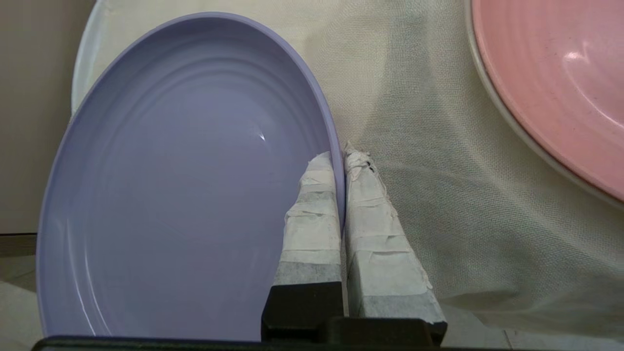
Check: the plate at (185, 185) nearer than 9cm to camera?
Nope.

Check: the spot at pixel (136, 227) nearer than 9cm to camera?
Nope.

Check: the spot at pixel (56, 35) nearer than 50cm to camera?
Yep.

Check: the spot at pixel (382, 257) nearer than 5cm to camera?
Nope.

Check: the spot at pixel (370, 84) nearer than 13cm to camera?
Nope.

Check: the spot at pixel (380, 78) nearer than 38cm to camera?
Yep.

